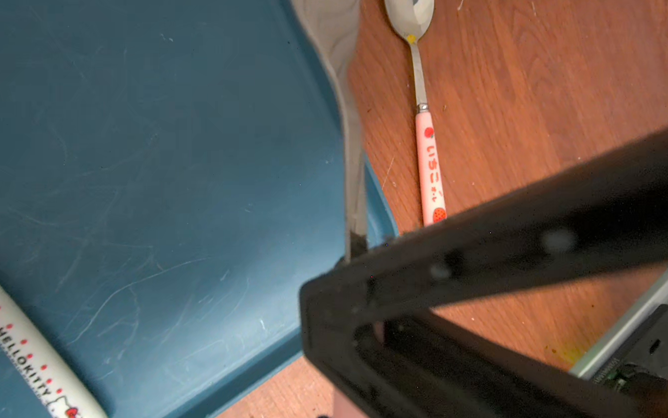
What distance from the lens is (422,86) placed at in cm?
21.3

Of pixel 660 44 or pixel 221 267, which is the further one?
pixel 660 44

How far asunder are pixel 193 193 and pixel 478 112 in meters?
0.186

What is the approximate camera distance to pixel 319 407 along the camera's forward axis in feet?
0.625

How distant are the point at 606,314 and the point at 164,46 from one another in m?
0.360

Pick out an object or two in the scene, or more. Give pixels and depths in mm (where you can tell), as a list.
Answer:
- matching pink-handled steel spoon (422, 106): 211 mm
- steel fork (328, 4)

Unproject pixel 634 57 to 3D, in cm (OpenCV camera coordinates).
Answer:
(26.1, -12.2, 27.6)

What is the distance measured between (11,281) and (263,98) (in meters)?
0.137

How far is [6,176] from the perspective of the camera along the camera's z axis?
0.158 m

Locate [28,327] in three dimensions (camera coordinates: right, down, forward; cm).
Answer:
(-13.3, 4.9, 15.6)

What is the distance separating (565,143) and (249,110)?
234 millimetres

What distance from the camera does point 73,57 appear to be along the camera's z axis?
16.7 centimetres

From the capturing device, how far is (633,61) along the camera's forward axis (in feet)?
0.904

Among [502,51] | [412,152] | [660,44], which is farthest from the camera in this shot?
[660,44]

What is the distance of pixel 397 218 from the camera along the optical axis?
0.680 feet

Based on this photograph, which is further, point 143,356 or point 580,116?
point 580,116

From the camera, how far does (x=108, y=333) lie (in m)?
0.165

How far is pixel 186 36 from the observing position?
0.589 ft
